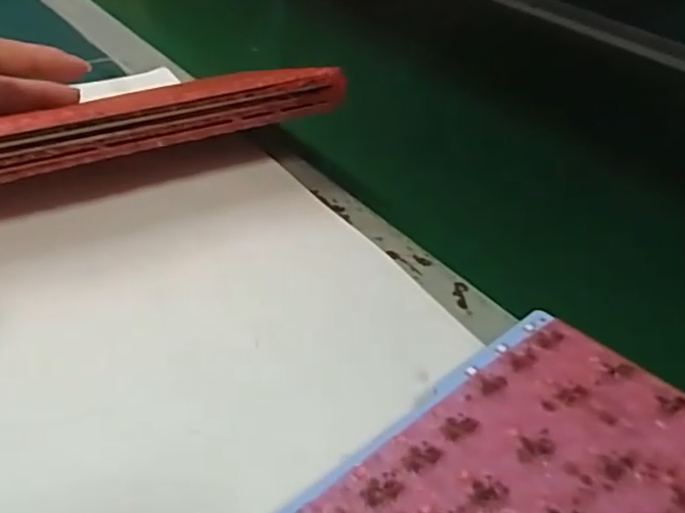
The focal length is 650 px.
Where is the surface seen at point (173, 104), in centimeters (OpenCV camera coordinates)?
(-8.0, -7.0, 29.9)

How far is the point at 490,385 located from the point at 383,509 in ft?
0.210

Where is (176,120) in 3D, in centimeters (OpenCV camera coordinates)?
(-7.9, -6.4, 29.9)

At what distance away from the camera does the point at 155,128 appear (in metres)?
0.293

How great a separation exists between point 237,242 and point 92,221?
0.071 meters

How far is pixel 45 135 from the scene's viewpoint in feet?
0.866

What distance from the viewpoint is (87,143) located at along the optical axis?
0.276m

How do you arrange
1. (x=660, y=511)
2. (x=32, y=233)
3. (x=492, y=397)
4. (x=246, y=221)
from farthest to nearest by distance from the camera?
1. (x=246, y=221)
2. (x=32, y=233)
3. (x=492, y=397)
4. (x=660, y=511)

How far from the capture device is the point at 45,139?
0.867 ft

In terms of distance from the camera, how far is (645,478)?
207mm

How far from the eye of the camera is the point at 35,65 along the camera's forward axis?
0.947 feet

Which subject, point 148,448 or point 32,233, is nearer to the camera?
point 148,448

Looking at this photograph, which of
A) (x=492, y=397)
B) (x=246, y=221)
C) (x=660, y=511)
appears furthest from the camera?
(x=246, y=221)

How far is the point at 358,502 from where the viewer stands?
17.9cm

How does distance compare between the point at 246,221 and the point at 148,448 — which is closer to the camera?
the point at 148,448

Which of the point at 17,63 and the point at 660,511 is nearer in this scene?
the point at 660,511

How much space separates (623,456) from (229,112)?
0.714ft

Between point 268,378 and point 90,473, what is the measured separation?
0.072m

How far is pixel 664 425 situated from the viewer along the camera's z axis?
0.225 m

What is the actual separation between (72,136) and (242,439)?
154 mm

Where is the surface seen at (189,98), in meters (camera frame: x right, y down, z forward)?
(-0.074, -0.074, 0.305)

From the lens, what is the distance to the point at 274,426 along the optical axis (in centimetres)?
21.9

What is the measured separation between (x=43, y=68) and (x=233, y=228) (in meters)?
0.116
